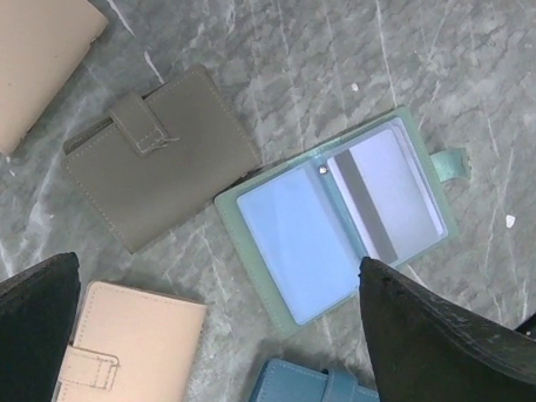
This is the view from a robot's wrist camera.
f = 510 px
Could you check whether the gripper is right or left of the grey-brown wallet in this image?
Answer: right
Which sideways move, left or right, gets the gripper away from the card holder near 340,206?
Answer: left
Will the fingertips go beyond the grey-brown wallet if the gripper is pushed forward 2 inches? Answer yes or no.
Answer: no
